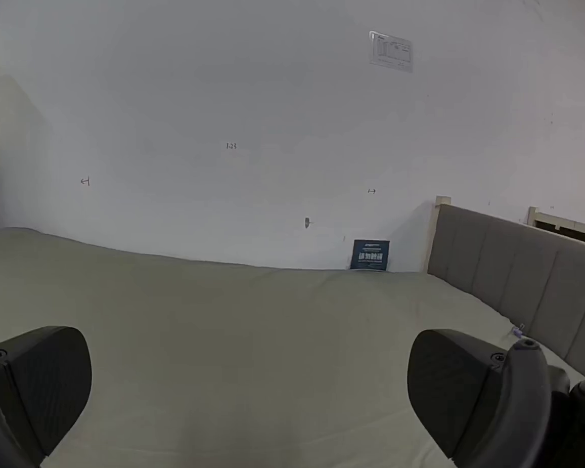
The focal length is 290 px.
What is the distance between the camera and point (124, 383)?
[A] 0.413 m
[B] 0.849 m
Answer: [A]
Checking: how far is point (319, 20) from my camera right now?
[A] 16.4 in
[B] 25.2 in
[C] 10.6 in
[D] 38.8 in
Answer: [D]
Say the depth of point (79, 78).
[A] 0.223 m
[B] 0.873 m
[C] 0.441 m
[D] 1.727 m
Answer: [B]
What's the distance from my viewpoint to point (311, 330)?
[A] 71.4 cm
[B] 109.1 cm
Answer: [A]
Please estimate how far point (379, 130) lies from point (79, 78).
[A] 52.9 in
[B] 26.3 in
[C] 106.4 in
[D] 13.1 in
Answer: [A]
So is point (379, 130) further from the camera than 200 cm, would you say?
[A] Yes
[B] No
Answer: [B]
